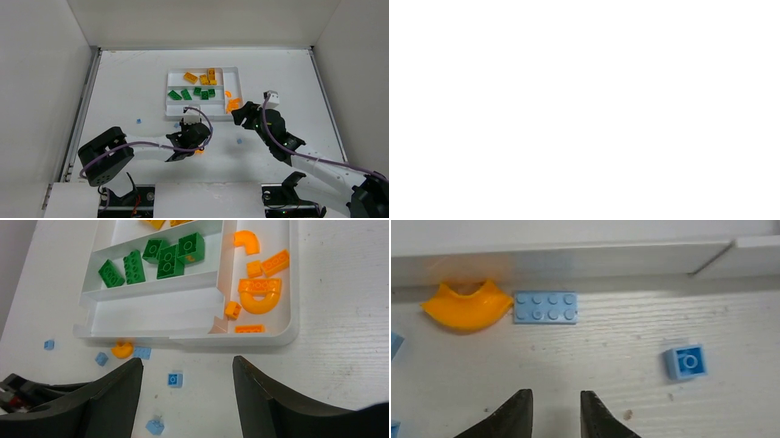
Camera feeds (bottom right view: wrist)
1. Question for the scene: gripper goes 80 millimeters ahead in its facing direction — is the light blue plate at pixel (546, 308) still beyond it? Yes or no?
no
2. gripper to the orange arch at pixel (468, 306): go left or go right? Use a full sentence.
To reach the orange arch at pixel (468, 306), the hand has to go left.
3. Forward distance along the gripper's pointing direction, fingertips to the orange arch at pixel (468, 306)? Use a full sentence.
Along the tool axis, the orange arch at pixel (468, 306) sits beyond the tool tip by 4.5 centimeters.
